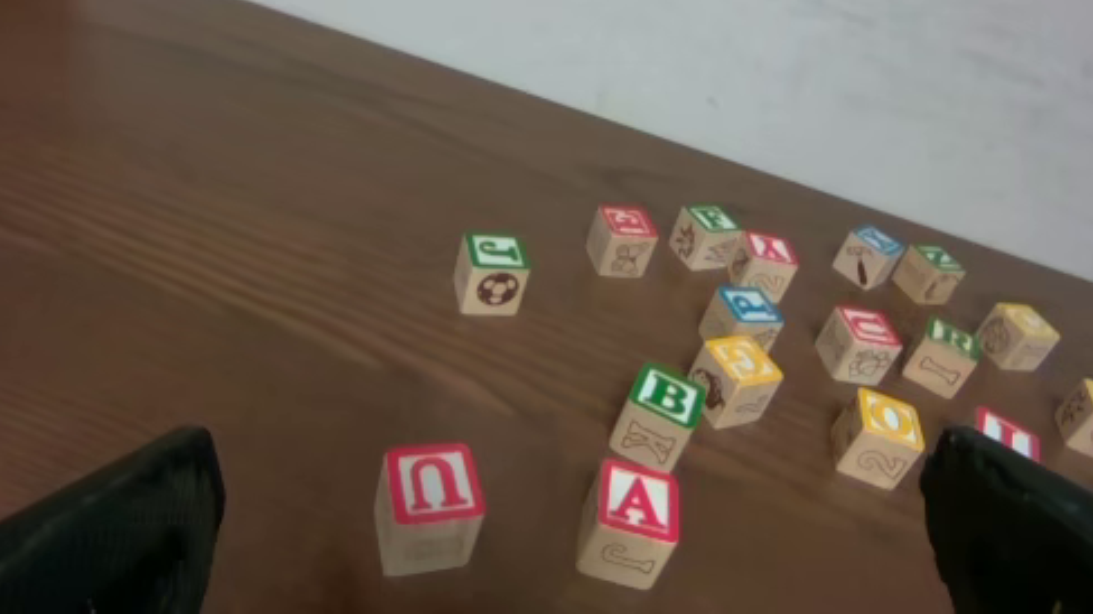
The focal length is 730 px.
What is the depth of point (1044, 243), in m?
0.611
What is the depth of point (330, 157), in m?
0.461
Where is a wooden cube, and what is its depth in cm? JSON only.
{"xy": [431, 505], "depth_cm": 24.2}
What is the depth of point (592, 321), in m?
0.393
